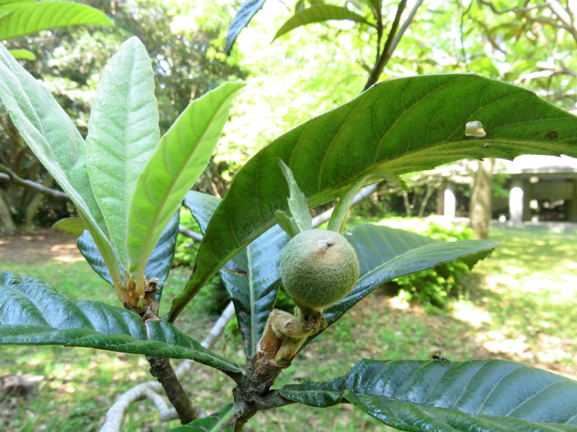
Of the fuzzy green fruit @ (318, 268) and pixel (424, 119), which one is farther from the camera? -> pixel (424, 119)
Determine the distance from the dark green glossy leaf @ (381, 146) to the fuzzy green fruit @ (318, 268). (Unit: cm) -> 5.2 centimetres
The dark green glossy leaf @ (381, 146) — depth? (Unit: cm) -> 14.4 centimetres
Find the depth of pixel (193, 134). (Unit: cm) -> 13.3 centimetres
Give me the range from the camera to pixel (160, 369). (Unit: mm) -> 169 millimetres
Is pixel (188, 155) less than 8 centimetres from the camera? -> no
